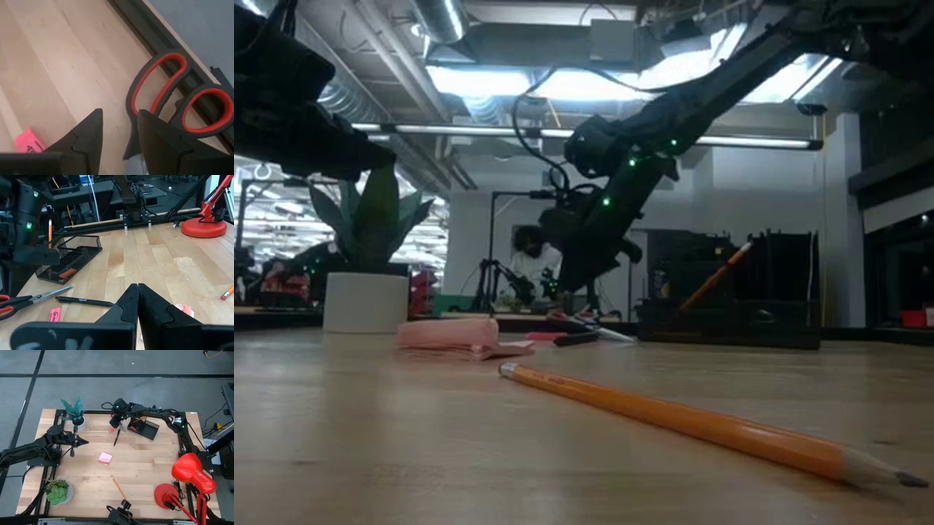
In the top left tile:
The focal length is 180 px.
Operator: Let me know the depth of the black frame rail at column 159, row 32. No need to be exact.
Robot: The camera sees the black frame rail at column 159, row 32 at a depth of 17 cm.
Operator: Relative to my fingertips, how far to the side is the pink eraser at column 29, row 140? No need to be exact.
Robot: The arm's lateral step to align the jaws with the pink eraser at column 29, row 140 is 8 cm left.
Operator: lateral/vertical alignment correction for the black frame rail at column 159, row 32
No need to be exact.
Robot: The horizontal and vertical correction to target the black frame rail at column 159, row 32 is 4 cm right and 5 cm up.
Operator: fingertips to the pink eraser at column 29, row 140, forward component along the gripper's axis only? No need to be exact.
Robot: The fingertips would draw level with the pink eraser at column 29, row 140 after a forward move of 4 cm.
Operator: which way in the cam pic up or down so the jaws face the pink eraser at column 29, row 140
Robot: In my own camera frame, to point at the pink eraser at column 29, row 140 I have to go down.
